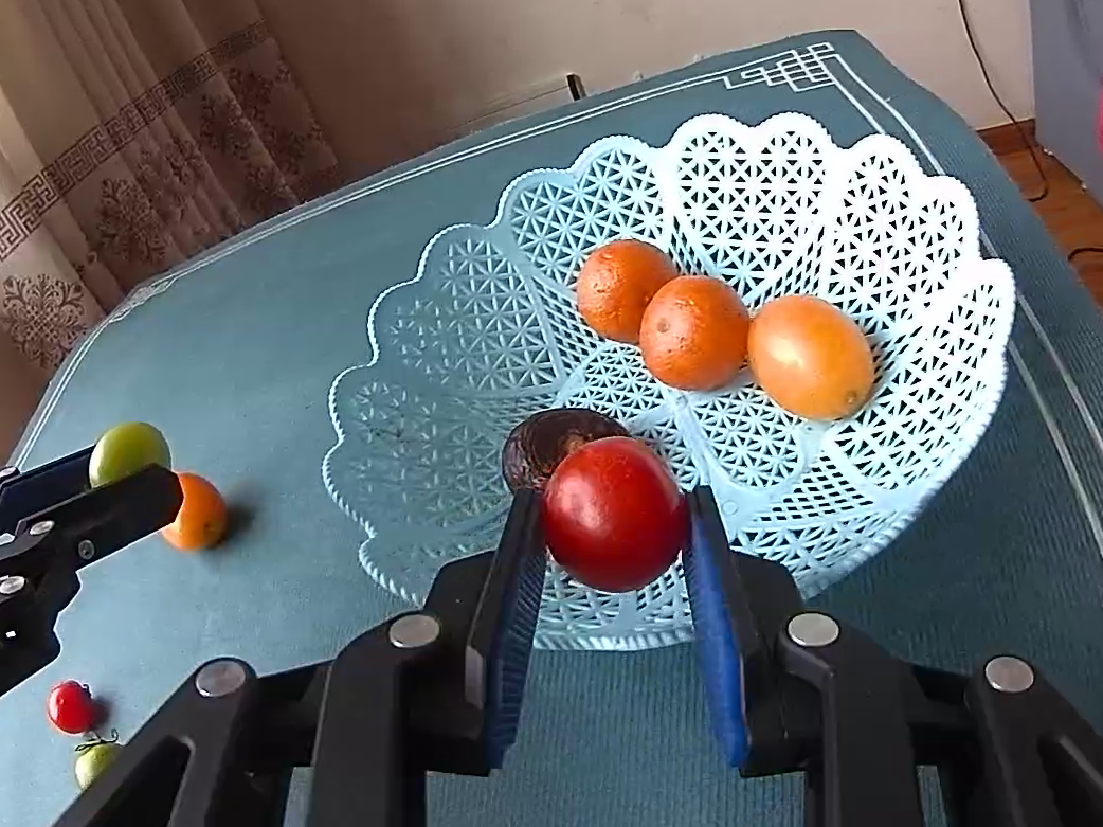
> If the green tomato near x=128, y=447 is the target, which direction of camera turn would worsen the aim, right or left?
right
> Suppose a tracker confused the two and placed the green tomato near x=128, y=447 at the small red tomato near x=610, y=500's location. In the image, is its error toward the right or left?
right
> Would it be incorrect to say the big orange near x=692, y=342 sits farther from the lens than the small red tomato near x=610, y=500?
no
